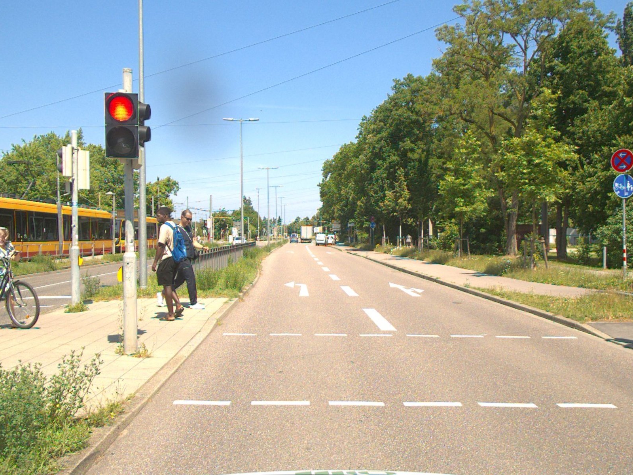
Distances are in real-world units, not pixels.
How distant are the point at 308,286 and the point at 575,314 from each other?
9131 millimetres

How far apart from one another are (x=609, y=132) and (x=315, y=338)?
2859 centimetres

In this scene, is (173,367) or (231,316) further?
(231,316)

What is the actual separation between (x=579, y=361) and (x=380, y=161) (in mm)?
52833

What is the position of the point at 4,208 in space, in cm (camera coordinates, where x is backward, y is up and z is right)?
(-3124, 138, -1531)

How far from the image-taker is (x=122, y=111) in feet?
24.6

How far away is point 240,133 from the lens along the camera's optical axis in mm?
41659

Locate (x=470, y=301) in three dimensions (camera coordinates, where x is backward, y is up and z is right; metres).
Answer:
(-14.98, -1.43, 3.60)

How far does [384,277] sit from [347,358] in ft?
51.2

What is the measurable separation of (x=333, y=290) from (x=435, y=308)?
478cm

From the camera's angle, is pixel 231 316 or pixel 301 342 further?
pixel 231 316

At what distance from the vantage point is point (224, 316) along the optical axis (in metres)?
11.4

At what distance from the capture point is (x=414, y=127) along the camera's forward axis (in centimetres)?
5891

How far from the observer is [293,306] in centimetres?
1370

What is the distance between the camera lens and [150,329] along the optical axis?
31.8ft

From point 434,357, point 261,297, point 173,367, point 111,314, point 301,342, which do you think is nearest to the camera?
point 173,367

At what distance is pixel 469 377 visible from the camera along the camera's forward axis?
22.9 feet

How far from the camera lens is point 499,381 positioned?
666cm

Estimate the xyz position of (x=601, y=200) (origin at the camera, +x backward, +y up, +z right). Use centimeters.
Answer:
(-3052, 166, 1357)

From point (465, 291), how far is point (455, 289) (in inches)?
31.3

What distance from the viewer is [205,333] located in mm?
9644

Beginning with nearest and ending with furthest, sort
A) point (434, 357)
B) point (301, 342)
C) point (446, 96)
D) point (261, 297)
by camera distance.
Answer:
1. point (434, 357)
2. point (301, 342)
3. point (261, 297)
4. point (446, 96)

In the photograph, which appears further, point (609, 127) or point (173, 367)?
point (609, 127)
